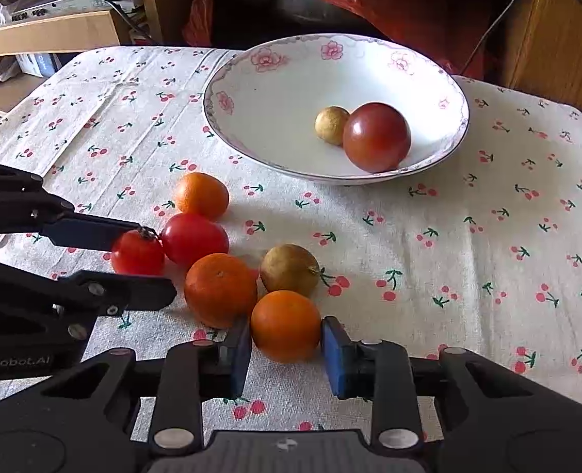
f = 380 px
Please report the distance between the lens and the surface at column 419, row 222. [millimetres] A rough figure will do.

213 mm

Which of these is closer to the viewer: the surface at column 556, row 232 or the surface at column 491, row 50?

the surface at column 556, row 232

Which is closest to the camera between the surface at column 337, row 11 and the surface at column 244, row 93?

the surface at column 244, row 93

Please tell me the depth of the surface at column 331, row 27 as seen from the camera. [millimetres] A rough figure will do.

391 mm

